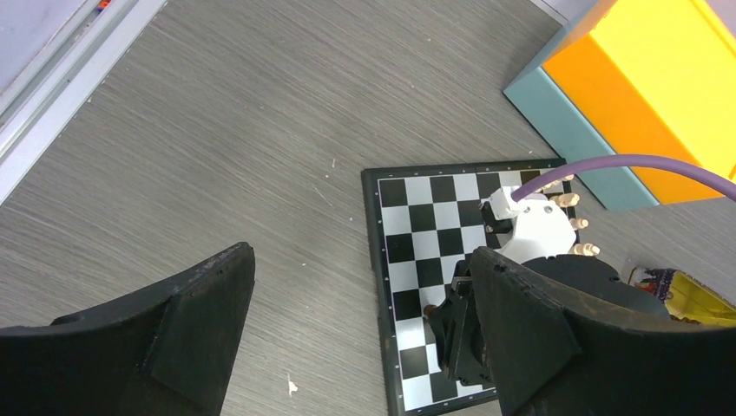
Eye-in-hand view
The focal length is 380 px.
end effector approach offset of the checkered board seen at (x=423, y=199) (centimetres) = 20.9
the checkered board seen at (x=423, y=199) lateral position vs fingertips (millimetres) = 67 to the right
